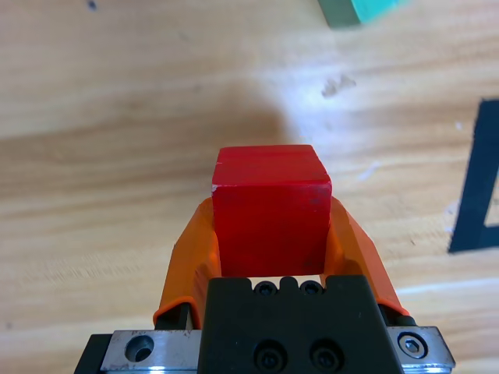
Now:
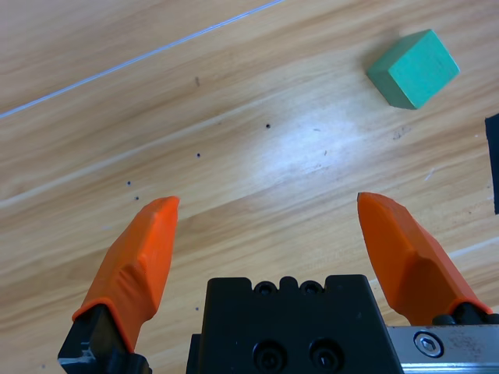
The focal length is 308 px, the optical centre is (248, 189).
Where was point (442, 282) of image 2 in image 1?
on the gripper
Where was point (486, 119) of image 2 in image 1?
[483, 102]
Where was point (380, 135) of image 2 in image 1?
[301, 82]
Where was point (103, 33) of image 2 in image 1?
out of view
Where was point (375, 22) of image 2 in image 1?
out of view
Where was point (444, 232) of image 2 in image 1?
hidden
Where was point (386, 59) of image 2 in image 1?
out of view
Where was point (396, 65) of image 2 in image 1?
out of view
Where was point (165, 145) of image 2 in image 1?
out of view
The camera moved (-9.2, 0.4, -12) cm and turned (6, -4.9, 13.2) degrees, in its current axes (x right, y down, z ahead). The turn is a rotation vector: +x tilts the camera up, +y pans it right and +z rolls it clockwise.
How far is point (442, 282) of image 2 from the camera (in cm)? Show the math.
Same point in image 1: it moves with the camera, so can't triangulate
Depth by eye ≈ 8.7 cm
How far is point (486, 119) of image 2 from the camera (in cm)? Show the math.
Same point in image 1: (483, 102)
Lens distortion: small
With the camera's turn undone = (483, 102) rotated by (-6, 4.9, -13.2) degrees = (494, 75)
Shift in y = 75 - 119 = -44 px
Pixels from centre = 75 - 189 = -114 px
Depth = (focal length × move down - pixels from centre × move ahead) / shift = (308 × 0.4 - (-114) × (-12)) / (-44) = (123.2 - 1368) / (-44) = -1244.8 / (-44) = 28.3 cm
